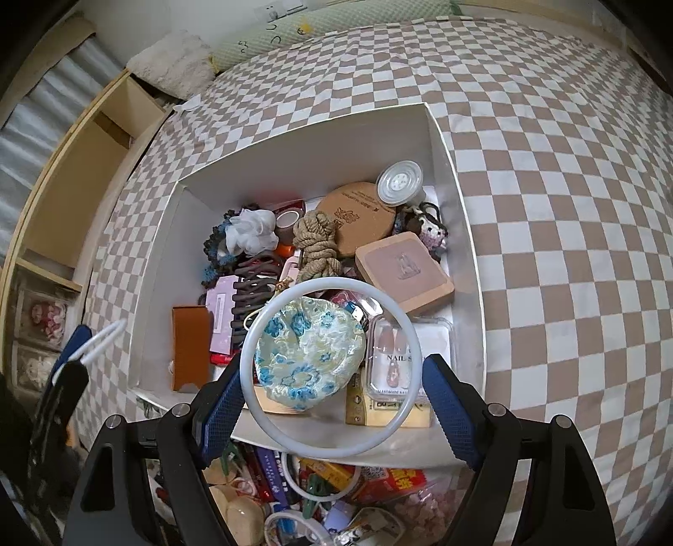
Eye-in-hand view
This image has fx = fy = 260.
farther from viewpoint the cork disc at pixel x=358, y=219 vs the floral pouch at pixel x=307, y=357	cork disc
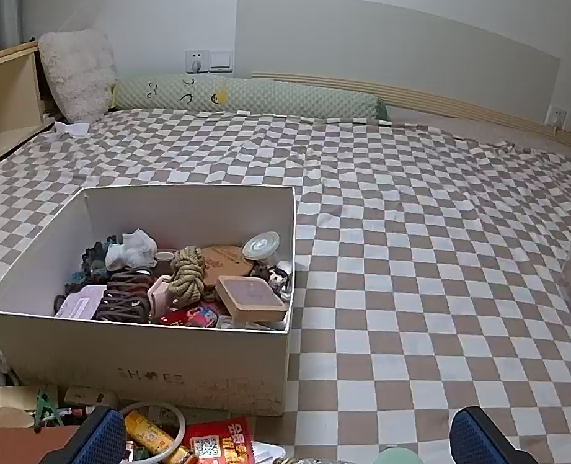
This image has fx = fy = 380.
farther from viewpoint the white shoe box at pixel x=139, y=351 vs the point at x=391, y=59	point at x=391, y=59
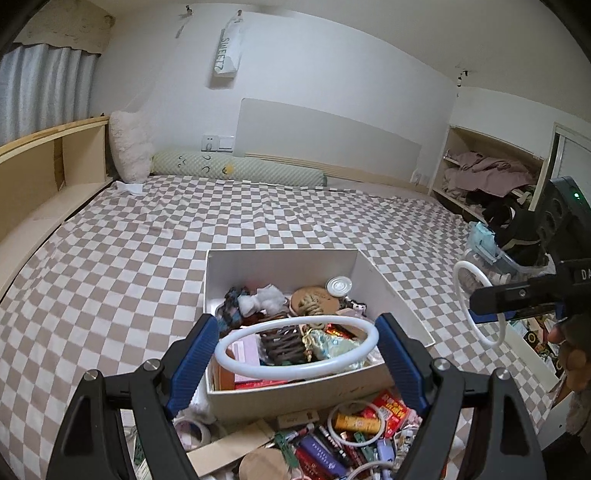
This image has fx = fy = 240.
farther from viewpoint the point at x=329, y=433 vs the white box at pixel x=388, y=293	white box at pixel x=388, y=293
